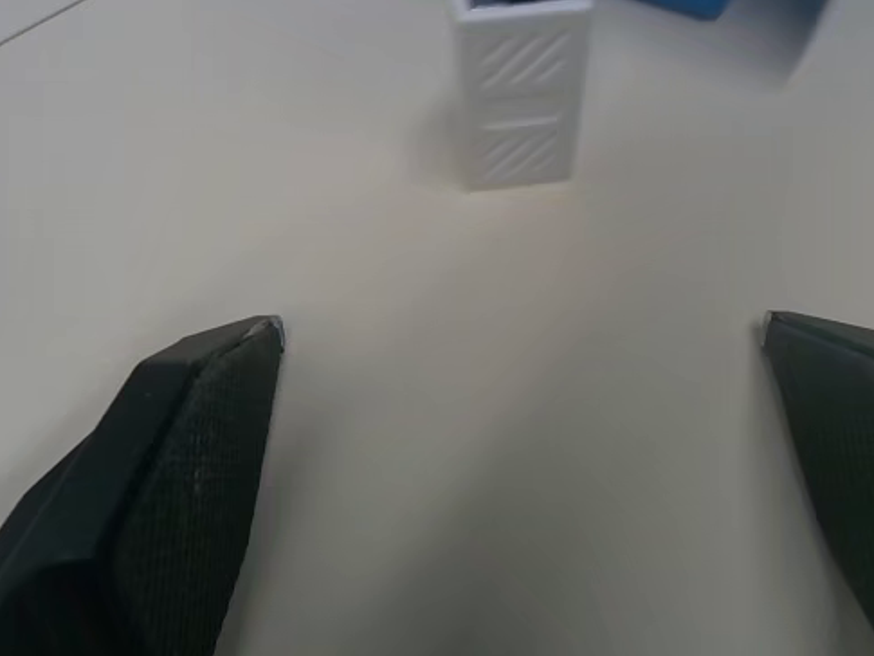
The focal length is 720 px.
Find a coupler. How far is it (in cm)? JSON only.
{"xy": [516, 63], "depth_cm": 10.7}
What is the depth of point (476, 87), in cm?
10.9
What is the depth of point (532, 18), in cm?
10.1
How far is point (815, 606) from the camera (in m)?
0.08
